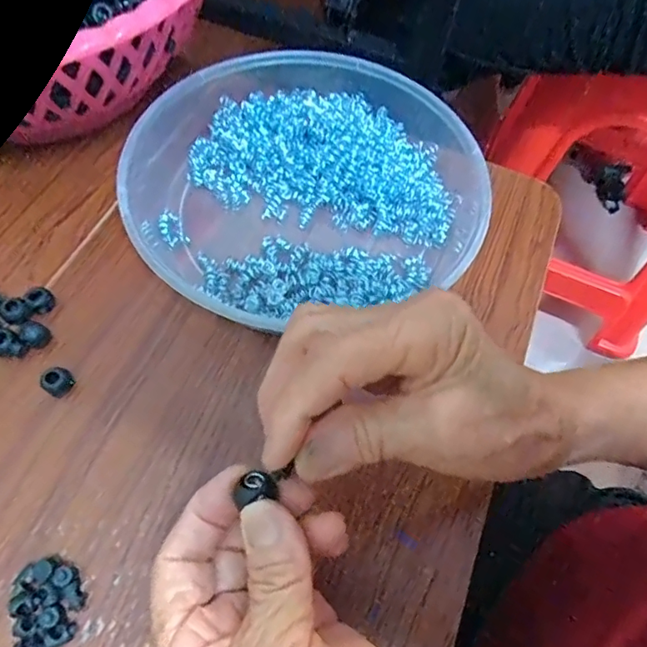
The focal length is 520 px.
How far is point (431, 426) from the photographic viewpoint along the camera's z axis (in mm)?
177

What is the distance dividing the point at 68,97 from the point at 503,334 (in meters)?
0.31

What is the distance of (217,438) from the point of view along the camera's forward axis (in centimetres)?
28.4

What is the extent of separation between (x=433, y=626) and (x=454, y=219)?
0.24 metres

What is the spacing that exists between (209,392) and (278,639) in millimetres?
155

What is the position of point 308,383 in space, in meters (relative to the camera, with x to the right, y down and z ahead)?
(-0.005, 0.021, 0.179)

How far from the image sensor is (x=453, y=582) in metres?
0.26

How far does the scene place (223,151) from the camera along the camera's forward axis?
374 millimetres

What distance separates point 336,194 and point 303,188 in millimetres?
24

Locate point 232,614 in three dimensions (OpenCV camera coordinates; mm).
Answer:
(-33, 104, 188)

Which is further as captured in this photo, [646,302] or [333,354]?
[646,302]

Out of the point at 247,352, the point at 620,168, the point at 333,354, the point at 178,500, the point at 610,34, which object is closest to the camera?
the point at 333,354

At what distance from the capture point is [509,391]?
18.2cm

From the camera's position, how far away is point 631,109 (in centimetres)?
65.8

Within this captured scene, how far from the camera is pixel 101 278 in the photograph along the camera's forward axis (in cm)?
33.7

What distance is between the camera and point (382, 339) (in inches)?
6.85

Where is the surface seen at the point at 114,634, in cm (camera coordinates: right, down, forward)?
(-9.6, 14.3, 24.2)

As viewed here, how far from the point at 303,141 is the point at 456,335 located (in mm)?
232

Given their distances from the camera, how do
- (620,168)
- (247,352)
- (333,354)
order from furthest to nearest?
(620,168)
(247,352)
(333,354)

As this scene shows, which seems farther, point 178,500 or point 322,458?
point 178,500

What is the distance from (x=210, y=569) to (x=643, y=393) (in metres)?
0.19

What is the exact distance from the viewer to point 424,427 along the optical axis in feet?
0.58

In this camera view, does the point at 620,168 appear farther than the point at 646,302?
Yes
